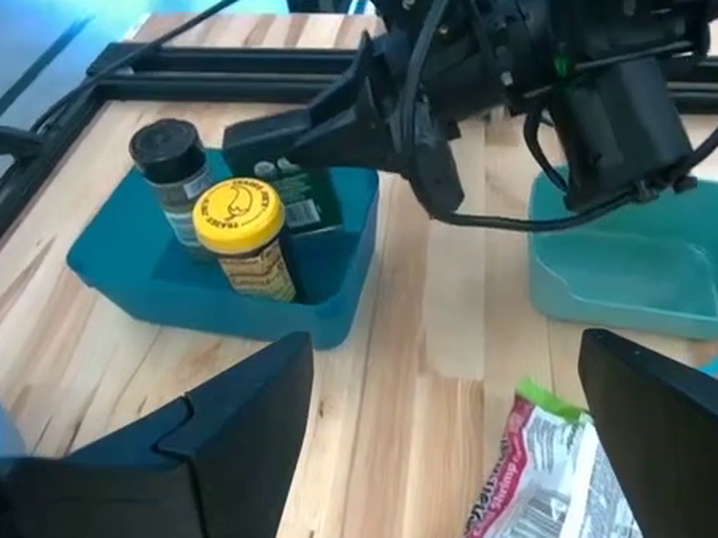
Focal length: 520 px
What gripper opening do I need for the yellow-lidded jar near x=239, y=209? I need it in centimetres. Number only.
4.0
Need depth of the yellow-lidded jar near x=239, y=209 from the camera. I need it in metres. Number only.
0.286
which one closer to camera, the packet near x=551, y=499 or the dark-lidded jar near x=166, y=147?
packet
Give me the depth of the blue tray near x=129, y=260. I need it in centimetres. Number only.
37.6
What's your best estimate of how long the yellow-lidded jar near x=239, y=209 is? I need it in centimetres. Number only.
6.9
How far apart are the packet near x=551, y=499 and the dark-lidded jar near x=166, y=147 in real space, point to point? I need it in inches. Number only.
12.0
